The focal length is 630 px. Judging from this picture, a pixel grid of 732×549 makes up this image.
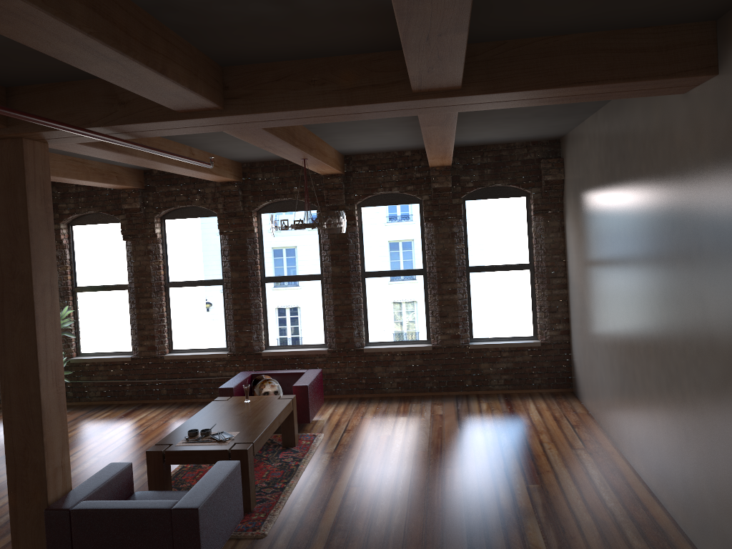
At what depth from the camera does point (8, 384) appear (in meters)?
4.33

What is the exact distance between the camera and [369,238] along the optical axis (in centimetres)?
902

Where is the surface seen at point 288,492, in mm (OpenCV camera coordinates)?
(-696, 2215, 5681)

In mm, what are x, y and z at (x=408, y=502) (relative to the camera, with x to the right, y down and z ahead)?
(360, 2179, 5355)

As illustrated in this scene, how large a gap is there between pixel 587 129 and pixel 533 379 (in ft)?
11.6

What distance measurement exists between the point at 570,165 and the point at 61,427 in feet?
20.4

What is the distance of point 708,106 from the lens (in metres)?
3.77

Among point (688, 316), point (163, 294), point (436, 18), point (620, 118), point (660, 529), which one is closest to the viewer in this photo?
point (436, 18)

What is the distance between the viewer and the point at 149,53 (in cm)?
295

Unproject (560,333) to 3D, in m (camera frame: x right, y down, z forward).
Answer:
(2.62, 1.19, 8.54)

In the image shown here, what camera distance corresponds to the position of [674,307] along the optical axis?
4.53 metres

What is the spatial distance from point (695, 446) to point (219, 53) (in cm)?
399

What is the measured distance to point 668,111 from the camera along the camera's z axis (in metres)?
4.44

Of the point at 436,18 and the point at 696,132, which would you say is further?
the point at 696,132

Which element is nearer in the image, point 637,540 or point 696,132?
point 696,132

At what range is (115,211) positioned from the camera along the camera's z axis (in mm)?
9215

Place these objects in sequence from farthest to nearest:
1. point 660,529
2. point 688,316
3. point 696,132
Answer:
point 660,529 → point 688,316 → point 696,132

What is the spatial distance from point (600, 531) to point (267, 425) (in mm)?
2963

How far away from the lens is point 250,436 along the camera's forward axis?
5.64 metres

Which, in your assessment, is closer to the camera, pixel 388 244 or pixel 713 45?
pixel 713 45

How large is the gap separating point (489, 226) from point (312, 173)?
2581 millimetres

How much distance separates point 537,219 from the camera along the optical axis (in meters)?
8.58

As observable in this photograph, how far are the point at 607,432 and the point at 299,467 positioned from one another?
3.27 metres
